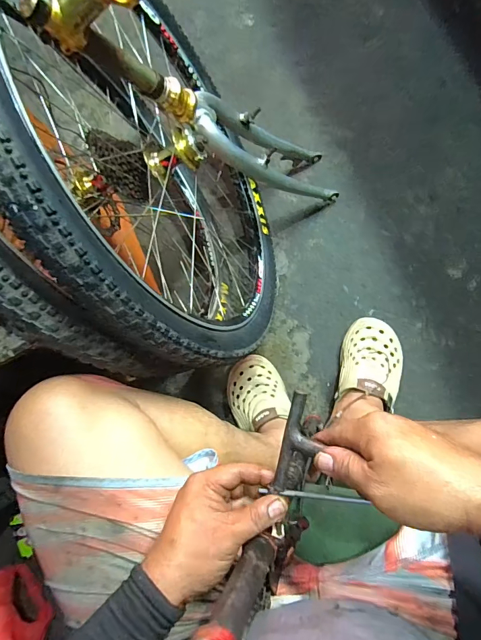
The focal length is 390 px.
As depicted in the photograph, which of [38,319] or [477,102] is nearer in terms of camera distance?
[38,319]

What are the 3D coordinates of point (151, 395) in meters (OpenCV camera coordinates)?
(-0.119, 0.103, 0.534)

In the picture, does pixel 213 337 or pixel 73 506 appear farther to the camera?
pixel 213 337

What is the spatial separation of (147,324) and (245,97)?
30.45 inches

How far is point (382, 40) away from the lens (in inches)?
36.55

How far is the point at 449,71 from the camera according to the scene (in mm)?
867

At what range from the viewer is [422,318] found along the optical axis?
81.1 cm

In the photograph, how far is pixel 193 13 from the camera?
100.0cm

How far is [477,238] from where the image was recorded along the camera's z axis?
0.816 m

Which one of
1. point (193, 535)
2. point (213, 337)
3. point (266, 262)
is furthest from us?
point (266, 262)

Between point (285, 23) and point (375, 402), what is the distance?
0.969 m

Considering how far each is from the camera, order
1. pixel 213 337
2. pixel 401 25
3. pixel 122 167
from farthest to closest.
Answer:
pixel 401 25 → pixel 122 167 → pixel 213 337

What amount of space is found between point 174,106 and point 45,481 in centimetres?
49.8

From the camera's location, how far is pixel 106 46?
0.463 meters

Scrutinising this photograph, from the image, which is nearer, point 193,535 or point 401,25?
point 193,535

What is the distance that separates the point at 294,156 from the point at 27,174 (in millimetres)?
633

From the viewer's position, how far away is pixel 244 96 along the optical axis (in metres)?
0.948

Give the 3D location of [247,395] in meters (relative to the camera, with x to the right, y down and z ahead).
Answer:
(0.017, 0.157, 0.803)

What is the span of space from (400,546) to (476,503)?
0.208 m

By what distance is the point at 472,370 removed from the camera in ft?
2.569

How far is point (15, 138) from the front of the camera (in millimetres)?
328

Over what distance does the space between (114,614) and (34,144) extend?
15.69 inches

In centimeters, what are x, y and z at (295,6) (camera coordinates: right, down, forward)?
(14.7, -81.2, 100.2)
